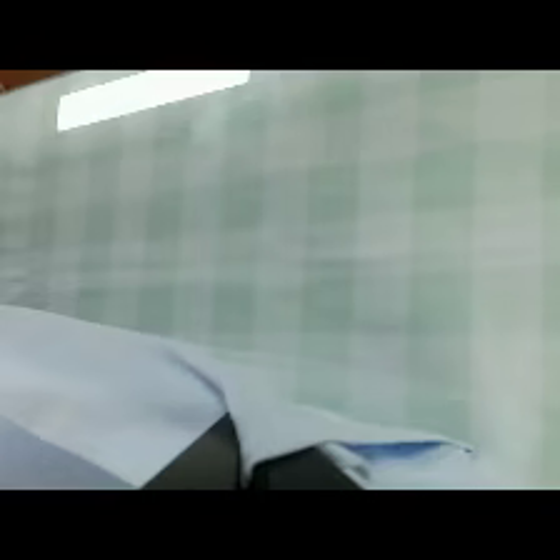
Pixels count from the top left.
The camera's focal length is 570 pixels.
Estimate the distance between the camera and the point at x=271, y=378. Report lengths in inches. Digits only. -> 17.0
In terms of depth, which comes first from the camera: the point at x=43, y=186 or the point at x=516, y=428? -> point at x=516, y=428
Compare the point at x=43, y=273 with the point at x=556, y=423: which one is closer to the camera? -> point at x=556, y=423
How far is the point at x=341, y=88 from where the picture was taken? Report lengths in inches. Digits only. -> 17.1
How far does the point at x=338, y=316 lie from the point of view of this shot? Report lengths in inches. Digits only. -> 16.1
